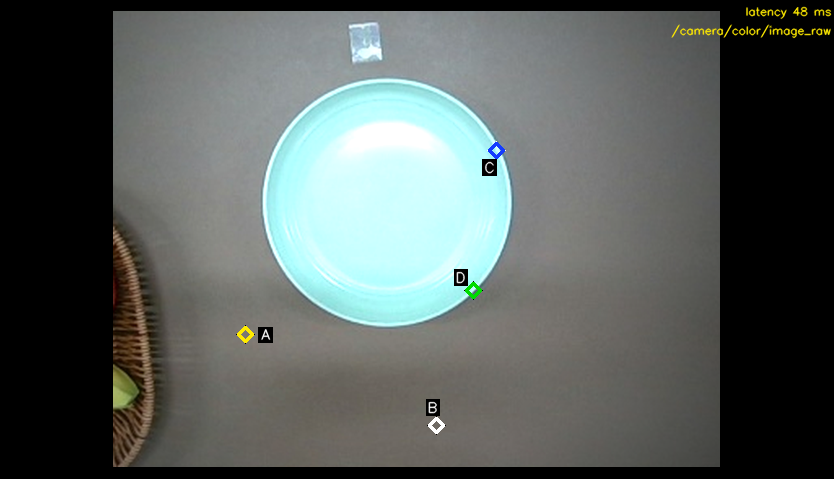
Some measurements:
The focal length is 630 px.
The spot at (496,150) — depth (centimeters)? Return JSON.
{"estimate_cm": 49.8}
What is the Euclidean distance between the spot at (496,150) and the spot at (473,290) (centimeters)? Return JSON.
{"estimate_cm": 11.3}
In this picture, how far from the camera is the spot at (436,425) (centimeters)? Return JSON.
{"estimate_cm": 55.5}
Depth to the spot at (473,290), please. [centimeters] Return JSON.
{"estimate_cm": 51.4}
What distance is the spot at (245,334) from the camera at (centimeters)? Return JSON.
{"estimate_cm": 53.7}
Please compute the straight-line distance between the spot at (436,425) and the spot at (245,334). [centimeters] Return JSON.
{"estimate_cm": 18.6}
